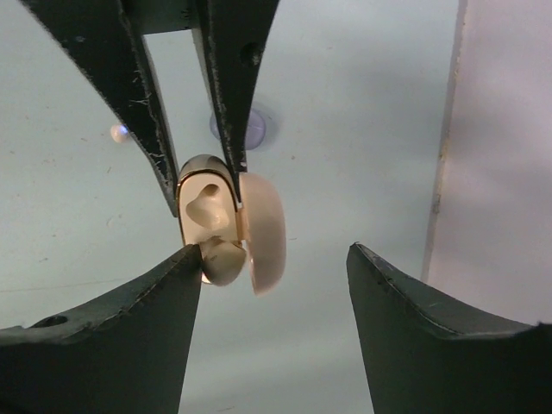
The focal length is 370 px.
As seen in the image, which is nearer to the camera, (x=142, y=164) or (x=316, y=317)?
(x=142, y=164)

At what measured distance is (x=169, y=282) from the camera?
10.3cm

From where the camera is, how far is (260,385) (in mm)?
501

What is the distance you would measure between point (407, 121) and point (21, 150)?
18.65 inches

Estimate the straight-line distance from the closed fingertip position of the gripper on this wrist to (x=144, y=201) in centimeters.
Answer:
29.0

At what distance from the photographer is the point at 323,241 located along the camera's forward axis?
50.6 cm

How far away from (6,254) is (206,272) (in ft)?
1.05

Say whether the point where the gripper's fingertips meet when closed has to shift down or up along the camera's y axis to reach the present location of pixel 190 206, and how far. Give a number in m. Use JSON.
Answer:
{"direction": "up", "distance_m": 0.018}

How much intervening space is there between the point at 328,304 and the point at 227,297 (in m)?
0.15

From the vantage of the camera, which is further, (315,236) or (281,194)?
(315,236)

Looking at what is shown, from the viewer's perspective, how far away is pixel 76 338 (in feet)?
0.18

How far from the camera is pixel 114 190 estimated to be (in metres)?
0.39

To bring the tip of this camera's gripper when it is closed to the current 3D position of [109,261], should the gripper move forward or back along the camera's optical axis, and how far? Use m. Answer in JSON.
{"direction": "forward", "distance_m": 0.247}

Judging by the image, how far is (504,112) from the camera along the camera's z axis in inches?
19.83

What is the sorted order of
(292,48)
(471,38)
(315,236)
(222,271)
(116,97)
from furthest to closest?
1. (471,38)
2. (315,236)
3. (292,48)
4. (222,271)
5. (116,97)

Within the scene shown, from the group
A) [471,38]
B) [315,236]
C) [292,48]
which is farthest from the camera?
[471,38]

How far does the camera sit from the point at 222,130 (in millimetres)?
135

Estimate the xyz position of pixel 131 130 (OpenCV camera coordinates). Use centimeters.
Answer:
(-4.8, -2.5, 12.3)

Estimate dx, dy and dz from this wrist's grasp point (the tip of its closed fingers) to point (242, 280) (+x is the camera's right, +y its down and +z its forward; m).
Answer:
(-0.041, 0.075, 0.316)

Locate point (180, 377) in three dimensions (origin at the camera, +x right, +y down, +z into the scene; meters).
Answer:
(-0.030, 0.054, 0.117)

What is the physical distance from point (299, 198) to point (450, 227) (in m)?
0.26

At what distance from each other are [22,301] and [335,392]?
0.43 m

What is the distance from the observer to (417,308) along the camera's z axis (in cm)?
8.3

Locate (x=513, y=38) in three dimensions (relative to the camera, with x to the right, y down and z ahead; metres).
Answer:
(0.318, -0.226, 0.493)

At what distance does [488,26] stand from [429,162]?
0.675ft

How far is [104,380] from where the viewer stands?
0.215 ft
